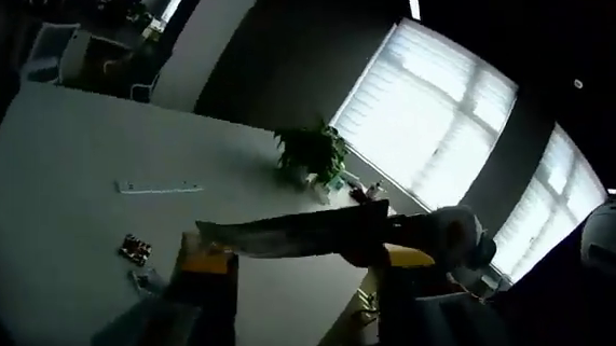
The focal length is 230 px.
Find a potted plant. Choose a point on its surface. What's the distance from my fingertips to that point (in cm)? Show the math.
Where the fingertips would meet: at (298, 233), depth ≈ 12.4 cm
Potted plant: at (314, 151), depth ≈ 112.5 cm
Ahead = object depth − fingertip depth = 112.5 − 12.4 = 100.1 cm
Right of the fingertips ≈ 5.9 cm
Down from the fingertips ≈ -2.1 cm
Distance = √(ahead² + right² + down²) = √(100.1² + 5.9² + (-2.1)²) = 100.3 cm
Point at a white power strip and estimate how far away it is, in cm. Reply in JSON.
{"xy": [127, 188], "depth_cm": 46.5}
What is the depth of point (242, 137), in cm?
133.1
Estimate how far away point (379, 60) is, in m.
2.547
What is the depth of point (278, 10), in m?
3.240
